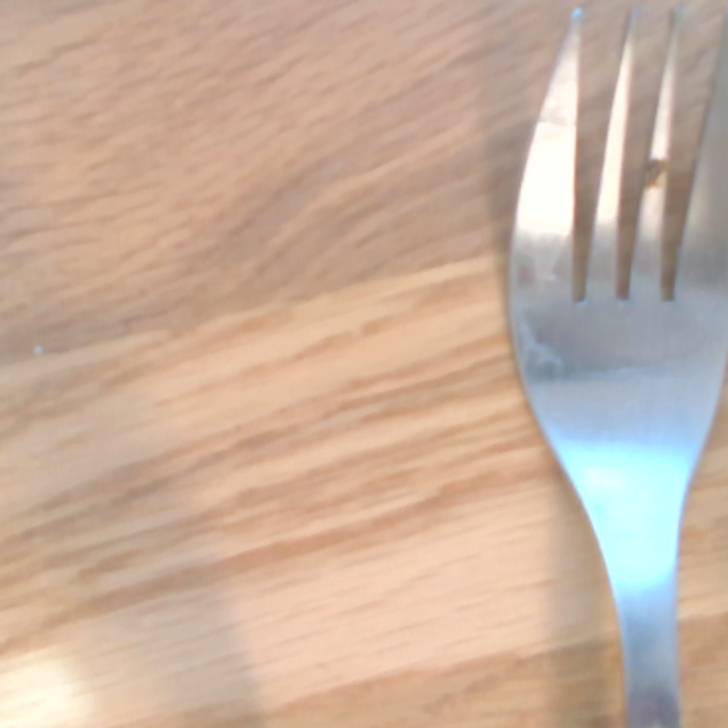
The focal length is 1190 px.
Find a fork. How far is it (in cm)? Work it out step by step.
Position in the image: (622, 369)
Endpoints: (518, 360), (722, 373)
Apparent size = sqrt((722 - 518)^2 + (373 - 360)^2) = 204 px
True size: about 2.6 cm
Distance = focal length * true size / apparent size = 1190 * 2.6 / 204 = 15.2 cm
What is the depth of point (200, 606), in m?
0.151
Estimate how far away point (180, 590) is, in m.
0.151
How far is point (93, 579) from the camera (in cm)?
15.1
